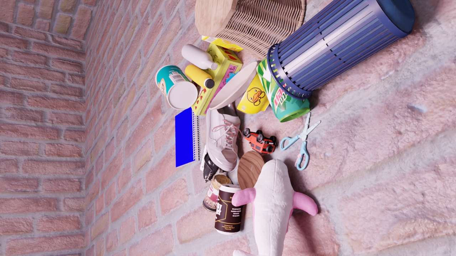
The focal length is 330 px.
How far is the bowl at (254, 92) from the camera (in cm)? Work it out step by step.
Edge pixels: (258, 75), (237, 109)
Physical size ≈ 10.3 cm
Size in pixels = √((258 - 237)² + (109 - 75)²) = 40 px
Distance = focal length × physical size / size in pixels = 330 × 10.3 / 40 = 85.0 cm
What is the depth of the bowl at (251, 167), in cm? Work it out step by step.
Edge pixels: (257, 152), (241, 189)
Physical size ≈ 10.8 cm
Size in pixels = √((257 - 241)² + (189 - 152)²) = 40 px
Distance = focal length × physical size / size in pixels = 330 × 10.8 / 40 = 89.1 cm
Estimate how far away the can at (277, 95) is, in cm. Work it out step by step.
Edge pixels: (258, 64), (307, 112)
Physical size ≈ 16.0 cm
Size in pixels = √((307 - 258)² + (112 - 64)²) = 69 px
Distance = focal length × physical size / size in pixels = 330 × 16.0 / 69 = 76.5 cm
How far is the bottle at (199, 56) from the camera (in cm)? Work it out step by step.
Edge pixels: (182, 47), (216, 68)
Physical size ≈ 12.4 cm
Size in pixels = √((216 - 182)² + (68 - 47)²) = 40 px
Distance = focal length × physical size / size in pixels = 330 × 12.4 / 40 = 102.3 cm
